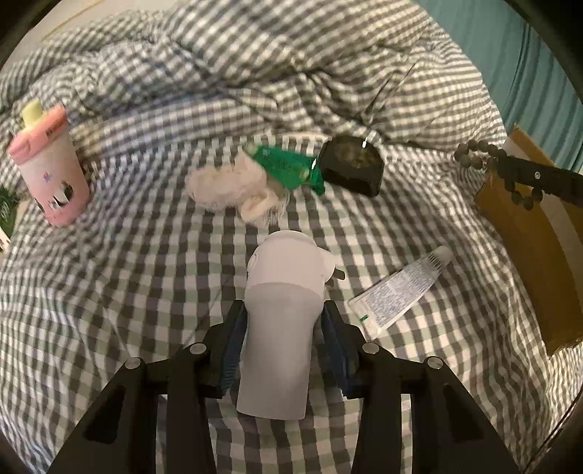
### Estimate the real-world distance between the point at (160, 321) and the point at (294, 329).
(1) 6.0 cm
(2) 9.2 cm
(2)

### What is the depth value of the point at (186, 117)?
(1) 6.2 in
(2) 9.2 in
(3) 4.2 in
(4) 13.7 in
(2)

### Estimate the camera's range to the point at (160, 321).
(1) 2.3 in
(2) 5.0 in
(2)

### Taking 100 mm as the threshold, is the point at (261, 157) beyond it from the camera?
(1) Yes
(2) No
(1)

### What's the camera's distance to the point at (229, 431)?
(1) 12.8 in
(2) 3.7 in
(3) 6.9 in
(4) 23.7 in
(2)

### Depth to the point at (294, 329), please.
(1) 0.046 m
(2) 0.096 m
(2)

